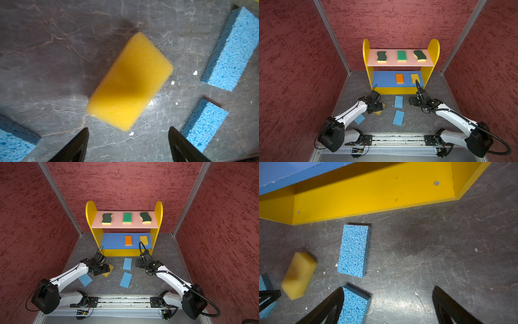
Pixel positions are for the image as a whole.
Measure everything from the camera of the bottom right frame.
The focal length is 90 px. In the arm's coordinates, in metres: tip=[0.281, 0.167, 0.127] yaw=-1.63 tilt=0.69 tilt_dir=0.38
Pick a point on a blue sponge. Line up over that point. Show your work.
Blue sponge: at (354, 248)
Spot straight below the gripper: (403, 272)
Gap right in the picture ≈ -0.117 m
Gap up in the picture ≈ 0.051 m
Picture right, in the arm's axes = (cos(yaw), sin(yaw)) = (cos(-1.63), sin(-1.63)) = (-0.059, -0.998)
Picture up, in the arm's axes = (-sin(yaw), cos(yaw)) = (0.998, -0.059)
Move = gap right * picture right + gap up * picture up = -0.117 * (-0.059, -0.998) + 0.051 * (0.998, -0.059) = (0.058, 0.114) m
New position = tip + move = (0.281, 0.167) + (0.058, 0.114) = (0.339, 0.281) m
Distance to move = sqrt(0.058^2 + 0.114^2) = 0.128 m
Lined up already (within 0.02 m)? 0.128 >= 0.02, so no
